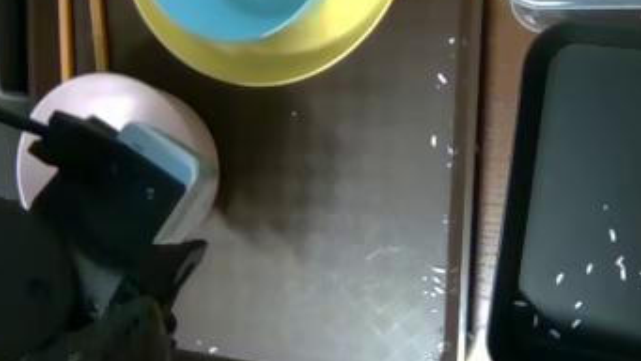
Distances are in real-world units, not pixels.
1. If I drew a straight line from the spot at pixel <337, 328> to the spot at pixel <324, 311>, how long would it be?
0.013m
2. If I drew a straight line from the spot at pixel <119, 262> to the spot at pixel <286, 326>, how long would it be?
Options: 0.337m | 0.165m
0.165m
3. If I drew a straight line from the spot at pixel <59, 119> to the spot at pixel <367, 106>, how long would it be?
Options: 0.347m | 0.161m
0.161m
